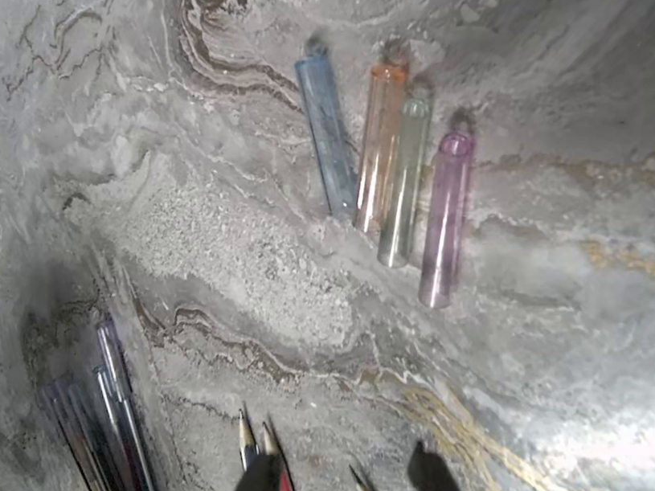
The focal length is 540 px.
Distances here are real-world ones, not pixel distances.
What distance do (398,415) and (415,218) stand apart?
0.234 feet

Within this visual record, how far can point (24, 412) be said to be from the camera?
0.53 meters

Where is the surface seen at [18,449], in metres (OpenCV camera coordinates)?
(-0.311, 0.189, 0.590)

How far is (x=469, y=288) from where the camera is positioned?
6.21 inches

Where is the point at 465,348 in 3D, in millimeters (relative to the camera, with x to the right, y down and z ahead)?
(42, 28, 166)

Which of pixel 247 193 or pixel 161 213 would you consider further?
pixel 161 213

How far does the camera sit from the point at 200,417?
0.30 metres

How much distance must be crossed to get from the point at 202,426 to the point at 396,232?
0.18 m

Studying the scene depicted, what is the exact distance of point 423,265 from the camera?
0.17 metres

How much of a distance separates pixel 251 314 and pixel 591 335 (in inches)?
5.55

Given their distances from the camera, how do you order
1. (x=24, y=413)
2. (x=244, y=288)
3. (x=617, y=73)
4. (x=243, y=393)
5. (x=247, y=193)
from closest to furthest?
(x=617, y=73) < (x=247, y=193) < (x=244, y=288) < (x=243, y=393) < (x=24, y=413)

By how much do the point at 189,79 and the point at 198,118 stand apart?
15 millimetres

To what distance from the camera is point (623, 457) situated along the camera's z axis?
0.467 ft

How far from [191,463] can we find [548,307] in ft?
0.79

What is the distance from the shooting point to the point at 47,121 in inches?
12.41

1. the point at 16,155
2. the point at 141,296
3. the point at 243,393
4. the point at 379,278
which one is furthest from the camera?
the point at 16,155

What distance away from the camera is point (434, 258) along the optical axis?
0.16 meters

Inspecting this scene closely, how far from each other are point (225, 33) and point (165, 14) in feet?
0.12

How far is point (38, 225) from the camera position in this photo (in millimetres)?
372

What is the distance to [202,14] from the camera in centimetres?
19.7

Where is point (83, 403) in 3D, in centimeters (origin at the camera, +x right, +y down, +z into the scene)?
(-17.3, 10.2, 41.1)

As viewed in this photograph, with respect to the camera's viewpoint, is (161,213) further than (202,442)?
No

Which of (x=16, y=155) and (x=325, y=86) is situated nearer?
(x=325, y=86)
